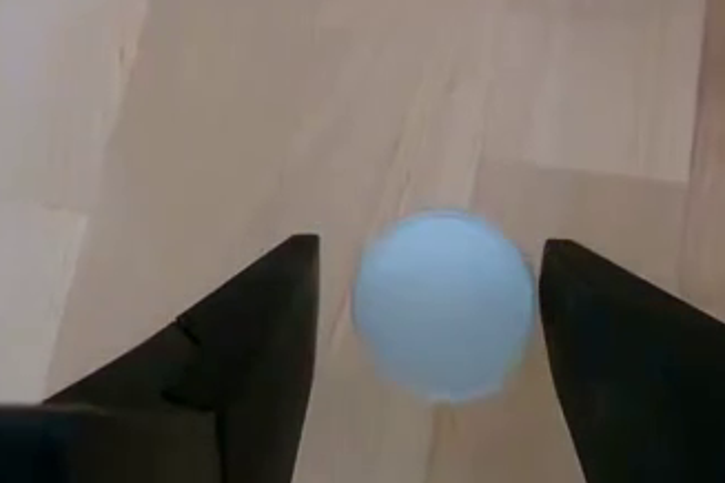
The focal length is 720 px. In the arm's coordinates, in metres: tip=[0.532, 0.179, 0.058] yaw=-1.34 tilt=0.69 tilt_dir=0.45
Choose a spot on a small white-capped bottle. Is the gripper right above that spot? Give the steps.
Small white-capped bottle: at (446, 304)
Spot straight below the gripper: (434, 275)
Gap right in the image ≈ 0.003 m
Gap up in the image ≈ -0.006 m
Image right, in the arm's axes = (cos(yaw), sin(yaw)) = (cos(-1.34), sin(-1.34)) = (0.229, -0.973)
Image up, in the arm's axes = (-sin(yaw), cos(yaw)) = (0.973, 0.229)
Move = gap right * image right + gap up * image up = 0.003 * (0.229, -0.973) + (-0.006) * (0.973, 0.229) = (-0.005, -0.004) m
Goal = tip + move = (0.532, 0.179) + (-0.005, -0.004) = (0.527, 0.175) m
Length of the move = sqrt((-0.005)^2 + (-0.004)^2) = 0.006 m
Lined up (within 0.02 m)? 0.006 < 0.02, so yes
